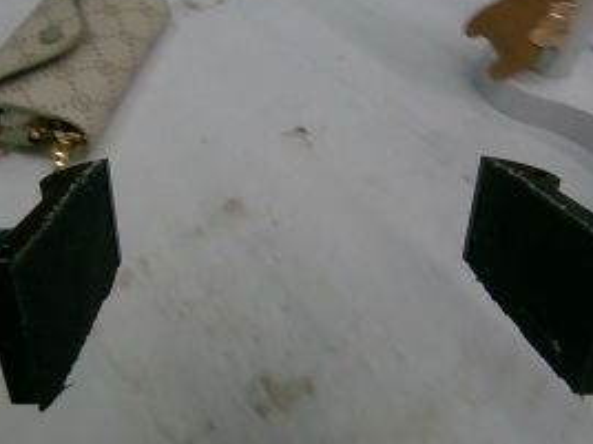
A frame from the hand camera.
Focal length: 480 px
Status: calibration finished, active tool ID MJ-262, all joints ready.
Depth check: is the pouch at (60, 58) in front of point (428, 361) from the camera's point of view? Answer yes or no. no
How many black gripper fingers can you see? Two black gripper fingers are visible.
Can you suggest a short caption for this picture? Open gripper above a stained white surface
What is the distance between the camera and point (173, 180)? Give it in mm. 202 millimeters
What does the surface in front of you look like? It is a white surface with brownish smudges and stains.
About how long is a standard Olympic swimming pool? A standard Olympic swimming pool is 50 metres long.
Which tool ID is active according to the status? The active tool ID is MJ-262.
